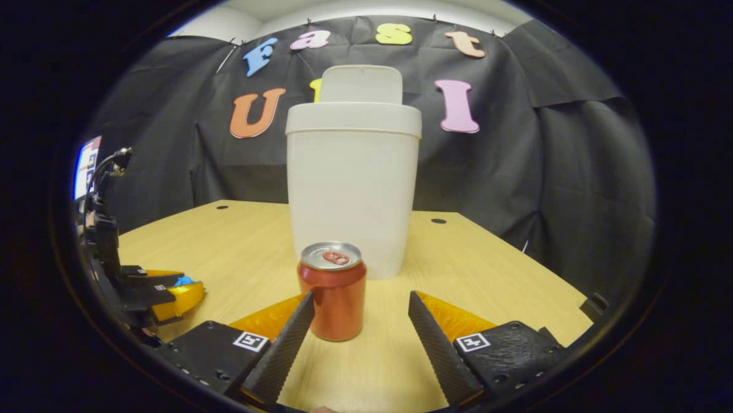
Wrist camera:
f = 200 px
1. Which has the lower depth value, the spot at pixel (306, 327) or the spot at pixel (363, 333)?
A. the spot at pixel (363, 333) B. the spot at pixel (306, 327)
B.
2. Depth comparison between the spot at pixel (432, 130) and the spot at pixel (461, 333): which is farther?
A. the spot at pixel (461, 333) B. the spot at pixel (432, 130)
B.
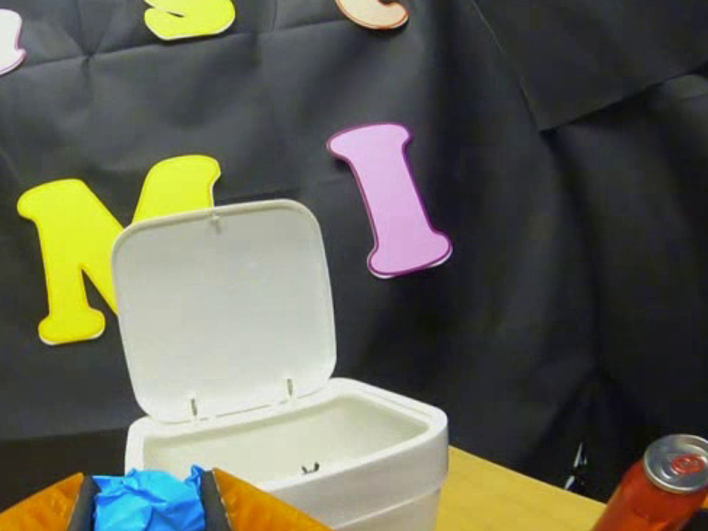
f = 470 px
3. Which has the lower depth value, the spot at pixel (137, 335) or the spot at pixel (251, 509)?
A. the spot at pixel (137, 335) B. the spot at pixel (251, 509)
B.
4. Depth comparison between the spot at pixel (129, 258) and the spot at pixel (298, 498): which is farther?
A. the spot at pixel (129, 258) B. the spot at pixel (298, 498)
A.
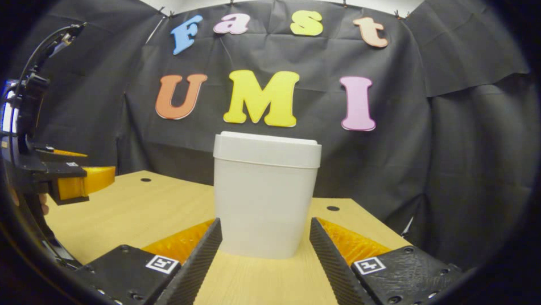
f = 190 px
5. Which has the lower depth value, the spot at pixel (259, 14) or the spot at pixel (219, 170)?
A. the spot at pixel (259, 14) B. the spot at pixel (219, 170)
B.
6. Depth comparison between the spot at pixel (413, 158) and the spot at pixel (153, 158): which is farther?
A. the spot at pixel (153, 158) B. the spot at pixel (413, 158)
A.
